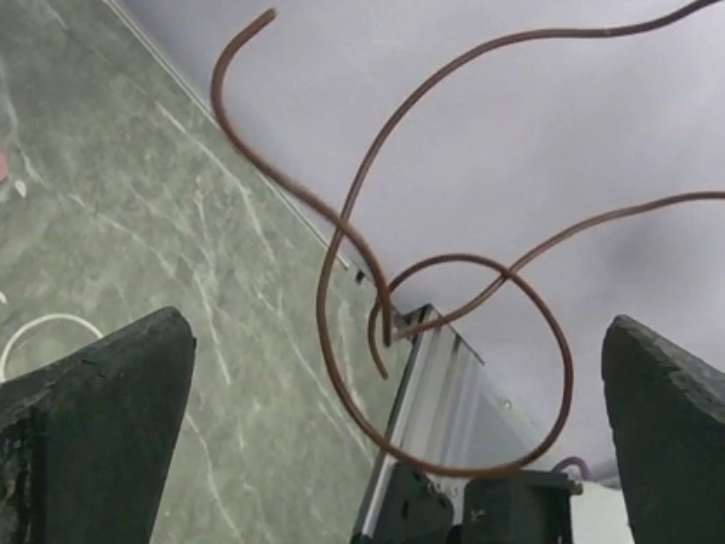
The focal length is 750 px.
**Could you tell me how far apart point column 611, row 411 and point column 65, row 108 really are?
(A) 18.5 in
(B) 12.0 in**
A

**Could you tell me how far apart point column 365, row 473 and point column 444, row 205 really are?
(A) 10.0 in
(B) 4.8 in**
A

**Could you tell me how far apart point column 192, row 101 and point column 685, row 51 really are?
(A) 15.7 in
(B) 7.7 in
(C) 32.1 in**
A

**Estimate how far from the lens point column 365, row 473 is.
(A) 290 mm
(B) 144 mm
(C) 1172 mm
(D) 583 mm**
D

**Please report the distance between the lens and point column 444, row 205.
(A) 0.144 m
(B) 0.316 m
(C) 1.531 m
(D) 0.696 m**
D

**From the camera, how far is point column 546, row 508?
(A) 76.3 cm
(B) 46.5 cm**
B

